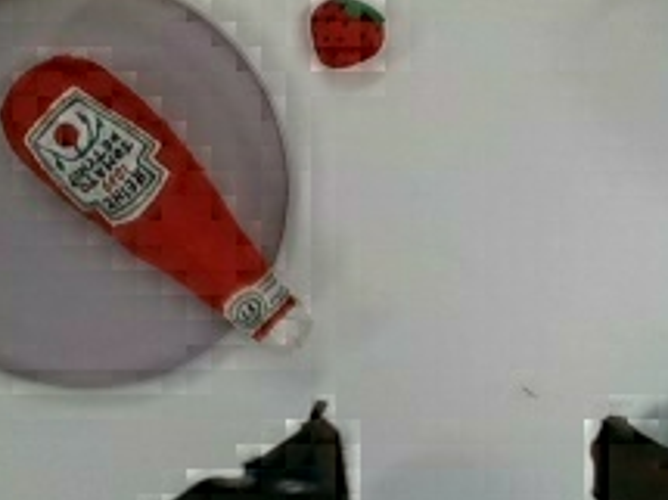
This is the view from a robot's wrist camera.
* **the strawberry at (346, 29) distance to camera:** 57.1 centimetres
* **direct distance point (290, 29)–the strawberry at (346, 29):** 3.3 centimetres
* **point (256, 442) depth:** 58.2 centimetres
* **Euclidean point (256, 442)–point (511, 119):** 25.2 centimetres
